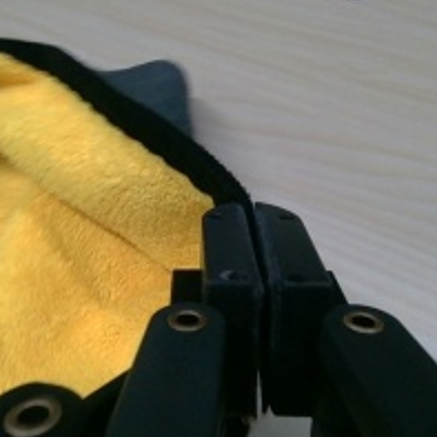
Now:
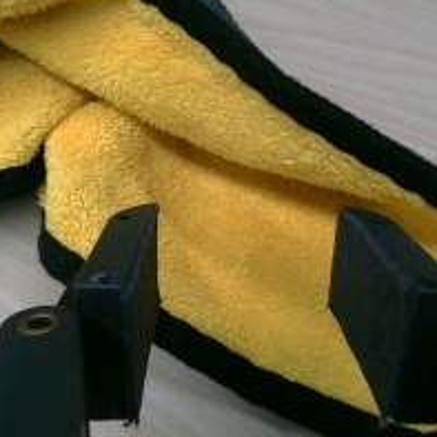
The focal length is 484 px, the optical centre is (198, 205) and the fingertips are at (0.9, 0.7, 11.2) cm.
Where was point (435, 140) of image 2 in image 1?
[428, 244]
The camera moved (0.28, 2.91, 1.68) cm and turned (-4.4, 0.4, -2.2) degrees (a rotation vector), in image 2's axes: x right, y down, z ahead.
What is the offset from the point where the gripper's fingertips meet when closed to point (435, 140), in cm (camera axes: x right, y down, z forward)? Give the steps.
Same point in image 1: (428, 244)
Lens distortion: small
With the camera's turn undone = (428, 244) rotated by (4.4, -0.4, 2.2) degrees = (422, 215)
Disparity in y = 215 - 140 = 75 px
Pixels from centre = 215 - 205 = 10 px
Depth = (focal length * move down - pixels from centre * move ahead) / disparity = (484 * 2.91 - 10 * 1.68) / 75 = (1408.44 - 16.8) / 75 = 1391.64 / 75 = 18.6 cm
Right of the camera = (x - centre x) * depth / focal length = (435 - 198) * 18.6 / 484 = 9.1 cm
Down from the camera = (y - centre y) * depth / focal length = (140 - 205) * 18.6 / 484 = -2.5 cm
From the fingertips = (right, down, depth) - fingertips = (9.1, -2.5, 18.6) - (0.9, 0.7, 11.2) = (8.2, -3.2, 7.4) cm
Between the fingers? no
